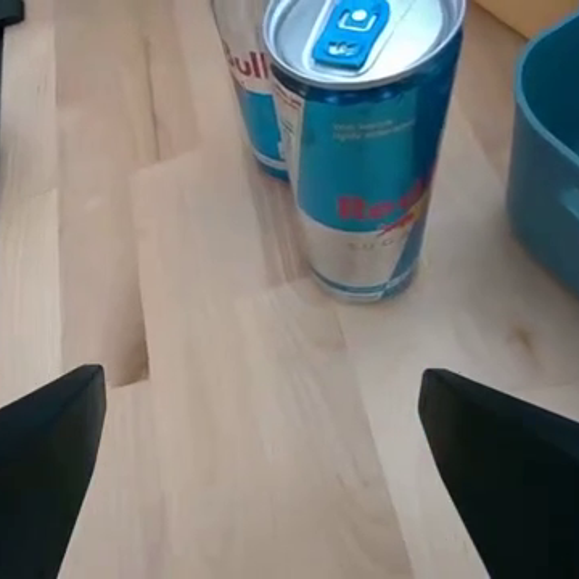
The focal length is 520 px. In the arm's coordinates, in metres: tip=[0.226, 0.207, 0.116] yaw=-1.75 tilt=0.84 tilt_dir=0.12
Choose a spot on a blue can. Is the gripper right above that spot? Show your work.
Blue can: pixel (365, 53)
Going straight down, the gripper lands at: (331, 458)
Error right in the image ≈ 0.030 m
Error up in the image ≈ 0.084 m
Image right, in the arm's axes = (cos(yaw), sin(yaw)) = (cos(-1.75), sin(-1.75)) = (-0.178, -0.984)
Image up, in the arm's axes = (-sin(yaw), cos(yaw)) = (0.984, -0.178)
Move = error right × image right + error up × image up = 0.030 × (-0.178, -0.984) + 0.084 × (0.984, -0.178) = (0.077, -0.044) m
Target = tip + move = (0.226, 0.207) + (0.077, -0.044) = (0.303, 0.163) m
Length of the move = √(0.077² + (-0.044)²) = 0.089 m
Lined up (within 0.02 m)? 0.089 ≥ 0.02, so no
